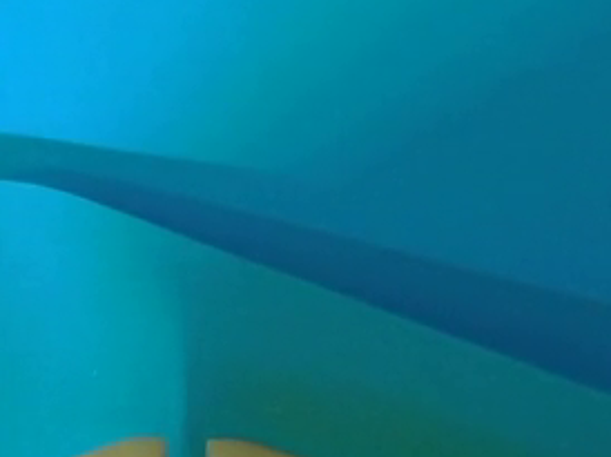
1. In this picture, how far from the camera is the spot at pixel <132, 232> in cm? Tell me briefly.
Estimated at 9.3cm.
2. Please identify which of the spot at pixel <74, 402> and the spot at pixel <264, 261> is nearest the camera. Answer in a sentence.
Pretty sure it's the spot at pixel <264, 261>.
3. How far does the camera sit from the spot at pixel <551, 371> in cm? Answer in a sentence.
The camera is 7.2cm from the spot at pixel <551, 371>.
4. Taking depth into account, what's the distance between the spot at pixel <81, 348> and the spot at pixel <132, 232> in cm? Tell me briefly.
1.8cm or so.
5. What's the camera's distance to the spot at pixel <81, 348> in cm? Answer in a sentence.
The depth is 10.2cm.
6. Given the spot at pixel <373, 21> and the spot at pixel <18, 409>, return the one closer to the camera. Answer in a sentence.
The closer one is the spot at pixel <373, 21>.
